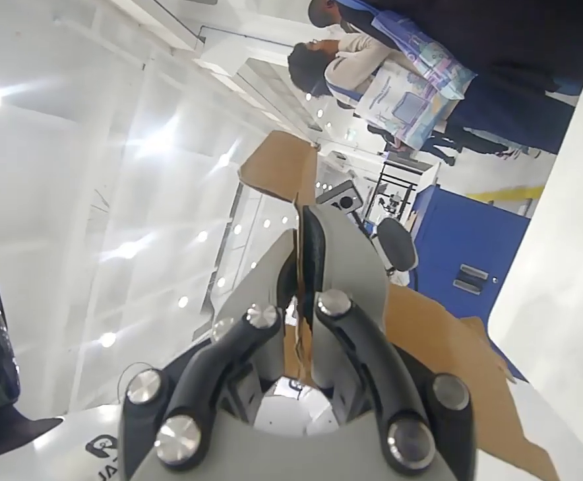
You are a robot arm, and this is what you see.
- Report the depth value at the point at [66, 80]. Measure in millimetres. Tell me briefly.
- In camera coordinates, the point at [66, 80] has a depth of 3414 millimetres.
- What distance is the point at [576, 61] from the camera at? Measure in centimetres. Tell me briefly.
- The depth of the point at [576, 61] is 81.3 centimetres.
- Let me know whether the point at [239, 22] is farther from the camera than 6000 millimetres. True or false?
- False.
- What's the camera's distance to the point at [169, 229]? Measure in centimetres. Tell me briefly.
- The distance from the camera to the point at [169, 229] is 527.5 centimetres.
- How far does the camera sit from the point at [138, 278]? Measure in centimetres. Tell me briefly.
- In this image, the depth of the point at [138, 278] is roughly 498.6 centimetres.
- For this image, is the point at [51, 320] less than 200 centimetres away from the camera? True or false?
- False.
